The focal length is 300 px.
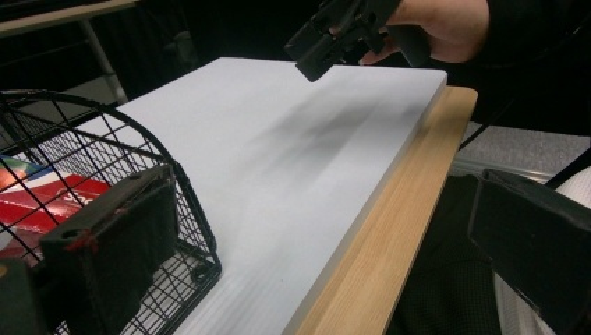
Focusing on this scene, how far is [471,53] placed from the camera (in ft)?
1.022

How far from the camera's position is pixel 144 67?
1.787 meters

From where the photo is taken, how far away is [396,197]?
0.977 ft

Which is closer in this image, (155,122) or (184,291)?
(184,291)

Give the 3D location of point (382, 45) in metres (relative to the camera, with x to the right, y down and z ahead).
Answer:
(0.090, -0.127, 0.313)

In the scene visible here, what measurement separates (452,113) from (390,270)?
278mm

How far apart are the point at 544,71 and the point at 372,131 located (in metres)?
0.194

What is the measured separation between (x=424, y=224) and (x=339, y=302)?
0.348ft

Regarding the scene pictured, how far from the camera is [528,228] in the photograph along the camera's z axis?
0.069 metres

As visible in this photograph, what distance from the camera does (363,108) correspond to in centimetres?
42.4

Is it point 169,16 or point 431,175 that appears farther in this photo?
point 169,16

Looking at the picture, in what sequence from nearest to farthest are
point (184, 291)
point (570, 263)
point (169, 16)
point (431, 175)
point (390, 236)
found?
point (570, 263) → point (184, 291) → point (390, 236) → point (431, 175) → point (169, 16)

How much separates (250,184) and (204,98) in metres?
0.284

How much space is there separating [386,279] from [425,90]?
320 millimetres

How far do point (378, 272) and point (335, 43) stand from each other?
193 millimetres

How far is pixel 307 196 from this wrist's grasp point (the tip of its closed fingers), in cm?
17.7

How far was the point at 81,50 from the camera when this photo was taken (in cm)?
159.2

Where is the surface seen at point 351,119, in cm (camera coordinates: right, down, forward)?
(7.4, -6.4, 40.1)

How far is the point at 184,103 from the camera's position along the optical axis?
1.719ft

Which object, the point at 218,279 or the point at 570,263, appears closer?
the point at 570,263

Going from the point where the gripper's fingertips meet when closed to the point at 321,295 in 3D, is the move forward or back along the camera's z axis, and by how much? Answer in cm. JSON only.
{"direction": "forward", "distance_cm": 11.0}

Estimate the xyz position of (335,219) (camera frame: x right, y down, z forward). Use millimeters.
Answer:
(34, 45, 260)

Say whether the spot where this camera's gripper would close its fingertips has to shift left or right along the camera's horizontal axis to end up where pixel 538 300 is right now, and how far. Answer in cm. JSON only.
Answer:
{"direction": "right", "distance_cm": 4.6}

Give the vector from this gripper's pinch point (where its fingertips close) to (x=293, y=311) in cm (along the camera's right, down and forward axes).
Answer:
(-1.1, 8.7, 8.4)

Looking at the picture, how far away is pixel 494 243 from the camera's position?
0.080 m

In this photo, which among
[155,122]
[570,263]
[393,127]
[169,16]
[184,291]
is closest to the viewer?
[570,263]

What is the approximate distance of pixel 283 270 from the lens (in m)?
0.225
